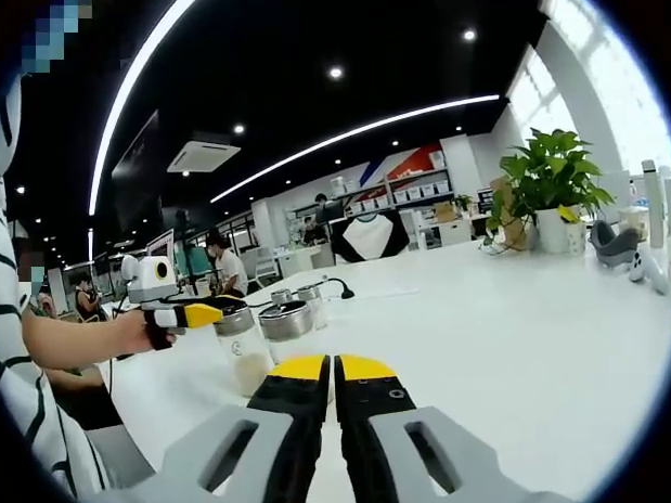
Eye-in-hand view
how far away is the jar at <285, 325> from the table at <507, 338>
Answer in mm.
Around 281 mm
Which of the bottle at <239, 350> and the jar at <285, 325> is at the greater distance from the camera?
The bottle
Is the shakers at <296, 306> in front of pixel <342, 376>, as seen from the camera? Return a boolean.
False
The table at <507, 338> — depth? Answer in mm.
Around 224 mm
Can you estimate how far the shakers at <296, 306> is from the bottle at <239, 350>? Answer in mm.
Around 98 mm
